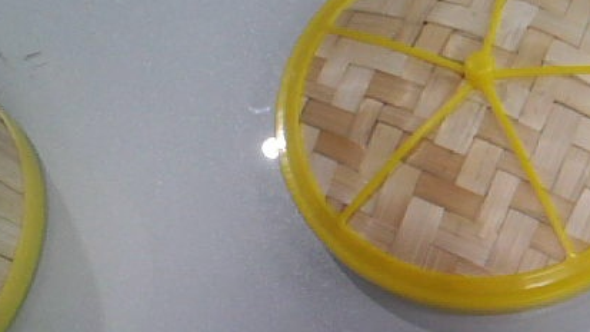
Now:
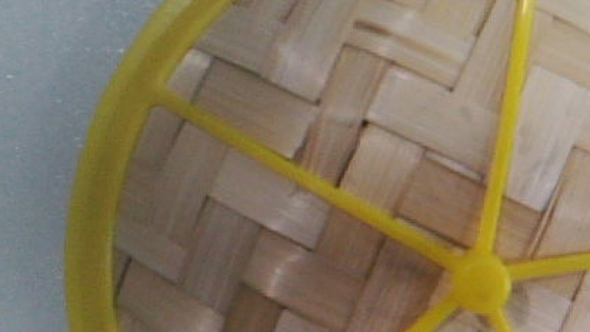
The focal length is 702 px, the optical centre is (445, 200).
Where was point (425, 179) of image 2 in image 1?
[454, 41]
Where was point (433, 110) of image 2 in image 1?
[458, 15]
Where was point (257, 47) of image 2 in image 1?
[376, 3]
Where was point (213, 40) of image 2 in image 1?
[355, 4]
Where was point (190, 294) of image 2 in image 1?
[338, 107]
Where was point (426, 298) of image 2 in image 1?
[454, 89]
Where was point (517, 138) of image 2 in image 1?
[499, 23]
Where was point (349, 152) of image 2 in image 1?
[417, 34]
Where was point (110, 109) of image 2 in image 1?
[306, 37]
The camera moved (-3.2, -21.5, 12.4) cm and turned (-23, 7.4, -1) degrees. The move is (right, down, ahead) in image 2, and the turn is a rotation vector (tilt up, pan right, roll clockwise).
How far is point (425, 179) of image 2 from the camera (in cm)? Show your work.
Match in image 1: (454, 41)
Lens distortion: small
Corrected for the turn = (454, 41) rotated by (23, -7.4, 1) degrees = (360, -309)
Disparity in y = -309 - 179 = -488 px
Pixels from centre = -309 - 200 = -509 px
Depth = (focal length * move down - pixels from centre * move ahead) / disparity = (702 * (-21.5) - (-509) * 12.4) / (-488) = (-15093 - (-6311.6)) / (-488) = -8781.4 / (-488) = 18.0 cm
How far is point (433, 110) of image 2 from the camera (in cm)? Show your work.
Match in image 1: (458, 15)
Lens distortion: small
Corrected for the turn = (458, 15) rotated by (23, -7.4, 1) degrees = (365, -347)
Disparity in y = -347 - 110 = -457 px
Pixels from centre = -347 - 200 = -547 px
Depth = (focal length * move down - pixels from centre * move ahead) / disparity = (702 * (-21.5) - (-547) * 12.4) / (-457) = (-15093 - (-6782.8)) / (-457) = -8310.2 / (-457) = 18.2 cm
